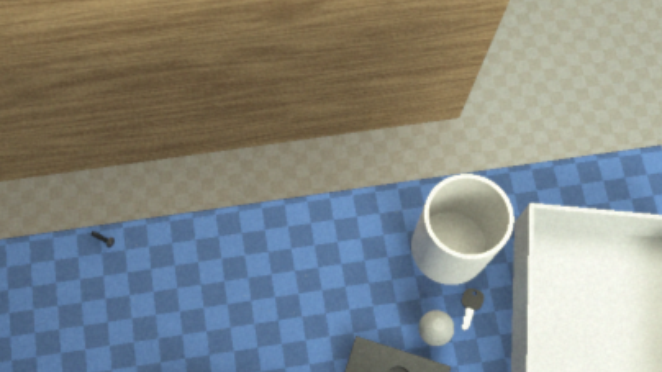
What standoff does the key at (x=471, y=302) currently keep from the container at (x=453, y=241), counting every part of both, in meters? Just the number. 0.007
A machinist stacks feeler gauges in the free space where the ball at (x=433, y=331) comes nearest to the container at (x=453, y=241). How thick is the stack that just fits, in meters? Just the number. 0.029
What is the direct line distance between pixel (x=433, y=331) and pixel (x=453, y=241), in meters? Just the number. 0.092
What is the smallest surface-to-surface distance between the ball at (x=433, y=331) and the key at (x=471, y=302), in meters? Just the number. 0.013
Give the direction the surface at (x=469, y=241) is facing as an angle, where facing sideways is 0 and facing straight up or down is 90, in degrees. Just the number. 90
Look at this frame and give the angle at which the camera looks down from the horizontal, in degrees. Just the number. 69
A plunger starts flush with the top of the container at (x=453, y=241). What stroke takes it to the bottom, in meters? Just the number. 0.081
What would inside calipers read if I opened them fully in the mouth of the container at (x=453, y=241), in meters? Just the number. 0.064
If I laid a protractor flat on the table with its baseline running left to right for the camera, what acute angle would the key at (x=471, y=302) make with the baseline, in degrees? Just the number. 71
